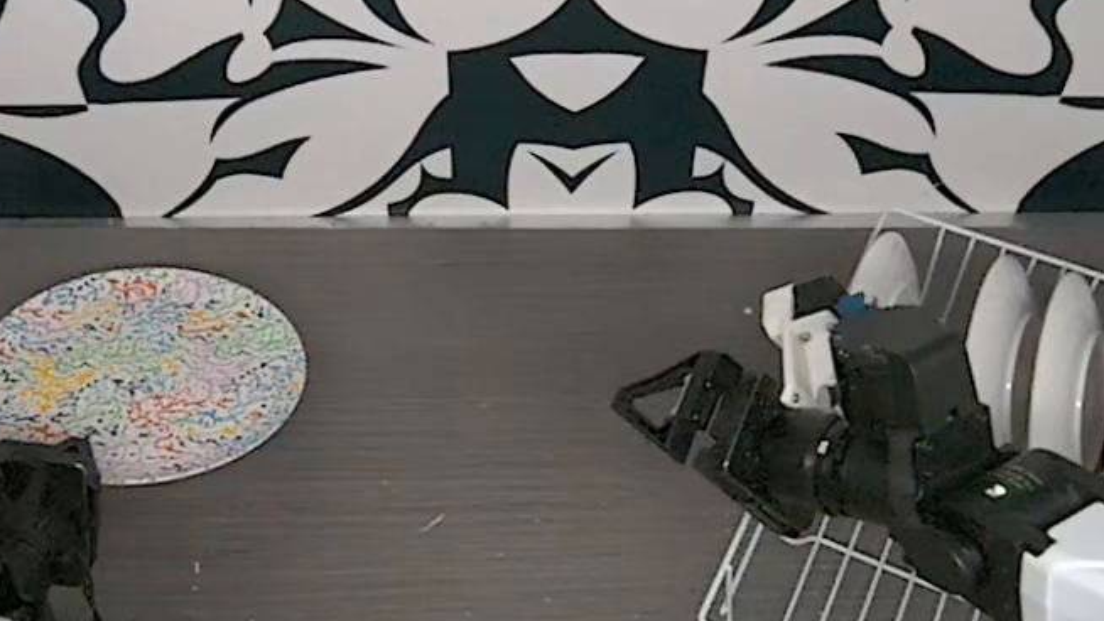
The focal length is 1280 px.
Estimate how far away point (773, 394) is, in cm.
74.9
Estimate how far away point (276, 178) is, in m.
1.251
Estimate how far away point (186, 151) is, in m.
1.228
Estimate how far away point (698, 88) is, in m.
1.183
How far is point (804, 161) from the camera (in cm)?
124.1
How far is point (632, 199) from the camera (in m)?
1.282
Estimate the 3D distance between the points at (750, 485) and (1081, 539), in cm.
20.0
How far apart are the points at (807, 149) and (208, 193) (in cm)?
58.9
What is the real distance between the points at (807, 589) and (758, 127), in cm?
46.7
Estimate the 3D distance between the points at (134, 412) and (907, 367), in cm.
60.4
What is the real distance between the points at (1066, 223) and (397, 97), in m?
0.672
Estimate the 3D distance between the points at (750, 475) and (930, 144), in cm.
61.8
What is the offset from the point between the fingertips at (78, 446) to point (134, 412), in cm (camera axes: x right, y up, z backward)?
3.1, 2.4, -3.6
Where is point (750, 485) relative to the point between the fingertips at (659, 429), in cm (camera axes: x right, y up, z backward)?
4.3, -2.7, 9.2
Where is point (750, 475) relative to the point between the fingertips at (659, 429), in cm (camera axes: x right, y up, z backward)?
4.2, -2.1, 9.5
